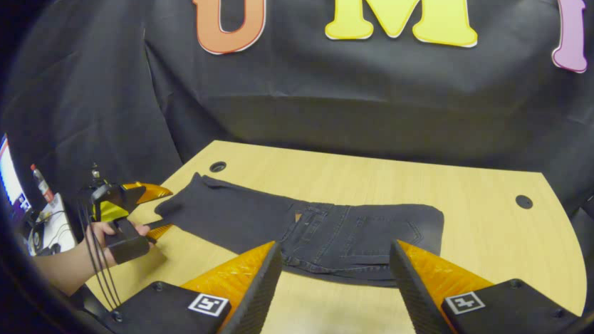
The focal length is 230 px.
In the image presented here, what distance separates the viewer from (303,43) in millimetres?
495

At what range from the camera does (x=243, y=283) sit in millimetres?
102

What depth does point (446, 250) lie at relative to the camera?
1.091ft

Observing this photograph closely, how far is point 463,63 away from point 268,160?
1.980 feet

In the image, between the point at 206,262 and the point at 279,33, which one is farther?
the point at 279,33

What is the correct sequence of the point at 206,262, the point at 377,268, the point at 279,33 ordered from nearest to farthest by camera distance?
the point at 377,268
the point at 206,262
the point at 279,33

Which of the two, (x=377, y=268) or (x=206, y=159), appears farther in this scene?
(x=206, y=159)

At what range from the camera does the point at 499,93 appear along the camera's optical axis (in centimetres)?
34.4

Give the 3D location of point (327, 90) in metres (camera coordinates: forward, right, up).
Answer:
(0.545, 0.072, 0.219)

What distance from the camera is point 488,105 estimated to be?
1.236 feet

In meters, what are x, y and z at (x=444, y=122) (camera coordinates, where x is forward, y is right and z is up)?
(0.462, 0.355, 0.122)

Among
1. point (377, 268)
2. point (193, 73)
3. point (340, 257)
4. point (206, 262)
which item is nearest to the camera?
point (377, 268)

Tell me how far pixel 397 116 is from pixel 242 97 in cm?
45.7

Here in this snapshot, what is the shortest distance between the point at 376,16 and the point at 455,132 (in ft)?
1.243

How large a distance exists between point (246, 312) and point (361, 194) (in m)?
0.469

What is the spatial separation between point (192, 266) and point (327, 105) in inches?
21.23

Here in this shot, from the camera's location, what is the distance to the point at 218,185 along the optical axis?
594 millimetres

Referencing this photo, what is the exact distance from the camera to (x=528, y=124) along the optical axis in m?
0.340

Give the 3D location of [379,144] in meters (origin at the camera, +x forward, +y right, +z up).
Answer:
(0.585, 0.223, 0.067)

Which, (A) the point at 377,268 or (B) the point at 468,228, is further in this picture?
(B) the point at 468,228

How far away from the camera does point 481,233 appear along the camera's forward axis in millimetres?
331

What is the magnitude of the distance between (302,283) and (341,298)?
7.3cm

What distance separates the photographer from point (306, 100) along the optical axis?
23.01 inches
